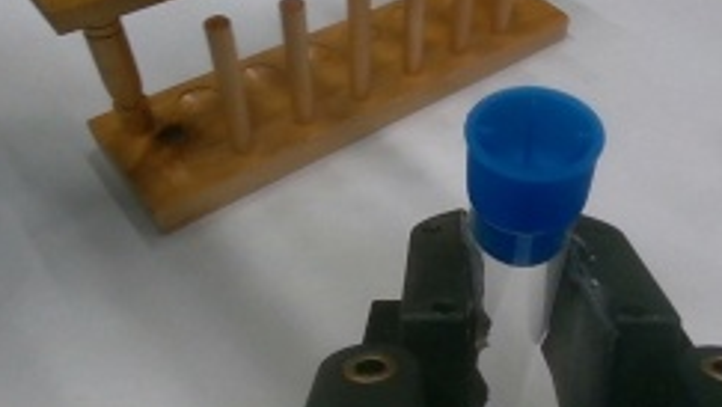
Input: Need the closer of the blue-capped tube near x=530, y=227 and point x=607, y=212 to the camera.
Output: the blue-capped tube near x=530, y=227
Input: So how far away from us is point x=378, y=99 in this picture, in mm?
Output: 303mm
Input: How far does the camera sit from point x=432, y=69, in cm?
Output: 32cm
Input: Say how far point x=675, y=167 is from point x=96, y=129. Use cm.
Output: 26cm
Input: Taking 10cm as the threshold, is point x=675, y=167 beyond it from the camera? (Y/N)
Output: Y
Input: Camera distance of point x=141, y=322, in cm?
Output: 24cm
